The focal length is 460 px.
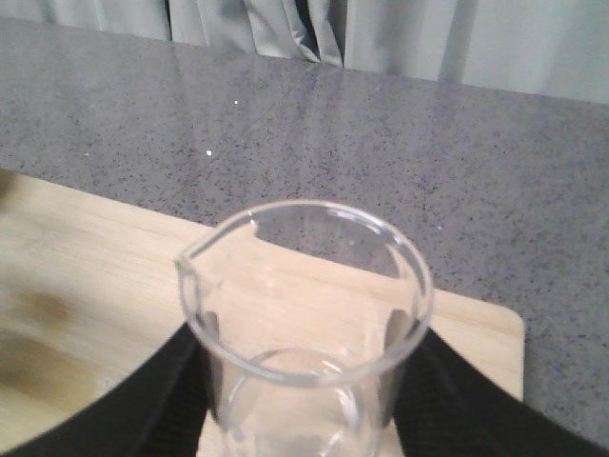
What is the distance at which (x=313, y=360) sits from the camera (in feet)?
0.397

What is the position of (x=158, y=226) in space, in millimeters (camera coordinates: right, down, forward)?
(-83, 4, 260)

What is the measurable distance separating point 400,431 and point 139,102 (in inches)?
16.17

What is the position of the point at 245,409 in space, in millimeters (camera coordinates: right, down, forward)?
(-13, 41, 100)

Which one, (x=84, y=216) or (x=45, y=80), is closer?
(x=84, y=216)

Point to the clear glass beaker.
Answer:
(304, 315)

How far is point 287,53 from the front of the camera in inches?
21.48

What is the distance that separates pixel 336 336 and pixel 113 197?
0.802 feet

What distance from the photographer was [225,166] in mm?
351

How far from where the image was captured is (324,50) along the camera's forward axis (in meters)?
0.524

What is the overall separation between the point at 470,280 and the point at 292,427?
0.582 ft

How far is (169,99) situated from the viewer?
44.9cm

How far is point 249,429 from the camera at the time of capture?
0.108 meters

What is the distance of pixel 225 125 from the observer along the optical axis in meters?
0.408

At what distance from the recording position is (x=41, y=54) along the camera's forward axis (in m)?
0.545

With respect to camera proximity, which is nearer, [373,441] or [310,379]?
[310,379]

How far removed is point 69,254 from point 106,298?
0.041 meters
